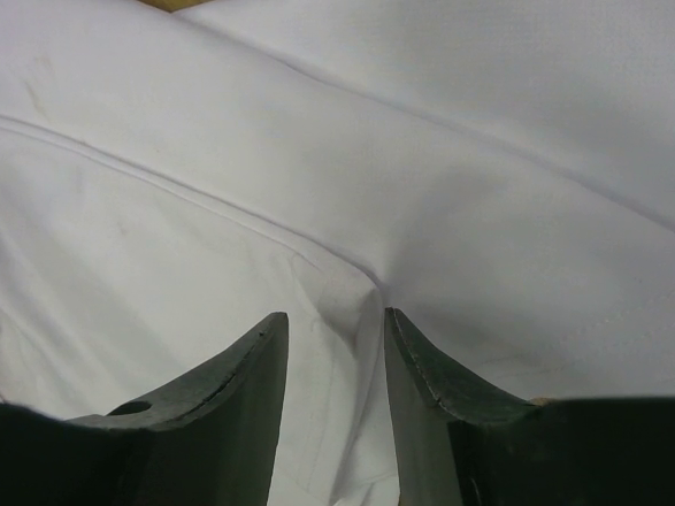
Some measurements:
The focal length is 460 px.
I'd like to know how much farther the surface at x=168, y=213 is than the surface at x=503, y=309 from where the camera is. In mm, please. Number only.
61
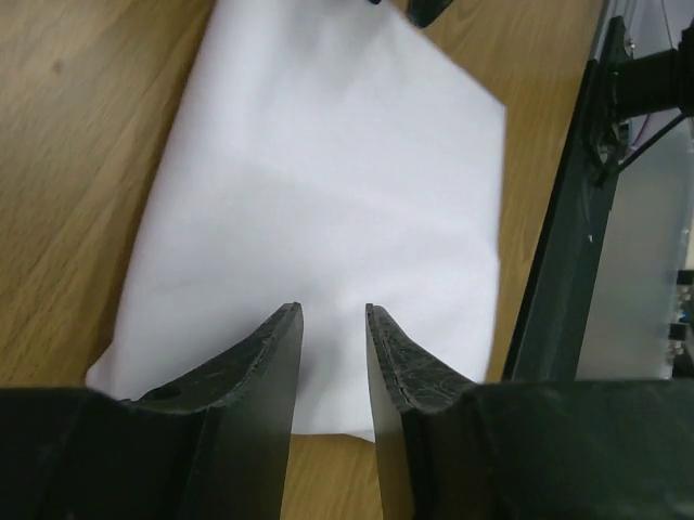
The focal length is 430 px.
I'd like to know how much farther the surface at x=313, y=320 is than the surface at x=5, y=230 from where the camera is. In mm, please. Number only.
47
